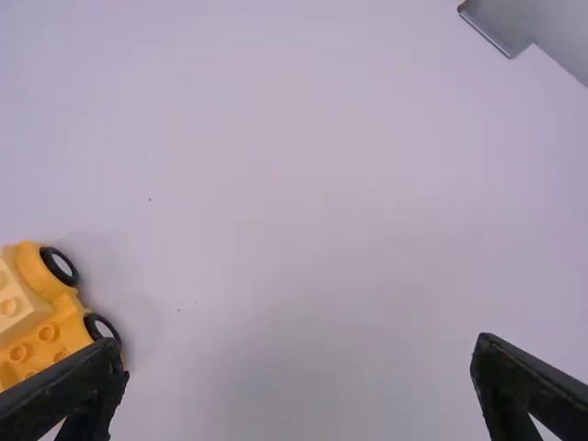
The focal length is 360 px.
the paler block at x=17, y=304 fingertip range - 0.156 meters
